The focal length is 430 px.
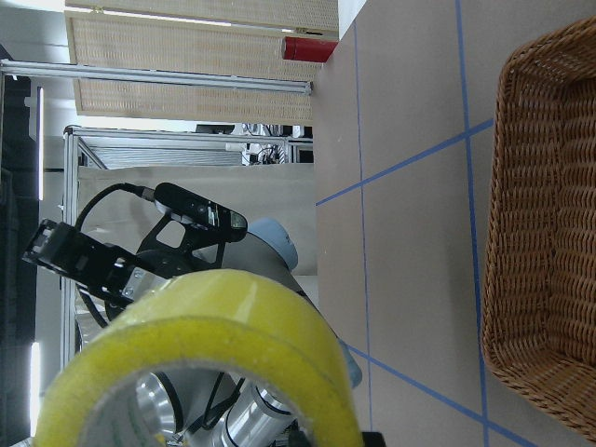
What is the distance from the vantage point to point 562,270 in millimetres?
442

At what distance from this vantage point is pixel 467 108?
2.013ft

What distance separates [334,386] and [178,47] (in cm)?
183.7

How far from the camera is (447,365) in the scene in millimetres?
672

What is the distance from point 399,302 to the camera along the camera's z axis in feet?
2.705

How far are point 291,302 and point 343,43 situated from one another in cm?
110.8

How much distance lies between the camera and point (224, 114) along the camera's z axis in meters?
1.866

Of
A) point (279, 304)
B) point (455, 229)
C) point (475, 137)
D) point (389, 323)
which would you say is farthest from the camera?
point (389, 323)

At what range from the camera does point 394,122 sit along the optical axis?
83.6cm

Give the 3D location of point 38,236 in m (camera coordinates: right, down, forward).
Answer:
(-0.149, 0.008, 0.246)

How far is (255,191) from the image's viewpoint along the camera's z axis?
1.924m

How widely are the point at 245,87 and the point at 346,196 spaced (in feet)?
1.720

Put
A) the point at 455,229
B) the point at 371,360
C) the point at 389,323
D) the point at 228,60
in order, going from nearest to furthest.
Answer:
the point at 455,229 < the point at 389,323 < the point at 371,360 < the point at 228,60

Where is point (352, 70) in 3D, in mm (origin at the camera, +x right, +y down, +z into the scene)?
(134, -374, 1057)

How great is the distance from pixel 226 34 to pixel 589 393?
1.717m

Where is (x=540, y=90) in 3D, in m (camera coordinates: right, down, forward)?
(0.249, -0.135, 0.440)

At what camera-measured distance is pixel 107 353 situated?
102 millimetres

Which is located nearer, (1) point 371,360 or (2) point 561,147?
(2) point 561,147

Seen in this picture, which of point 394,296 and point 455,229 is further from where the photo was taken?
point 394,296

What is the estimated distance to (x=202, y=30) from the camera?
5.614ft

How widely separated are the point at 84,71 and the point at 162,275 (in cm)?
118.9

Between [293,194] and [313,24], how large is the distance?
0.727 m

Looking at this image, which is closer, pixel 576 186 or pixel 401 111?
pixel 576 186
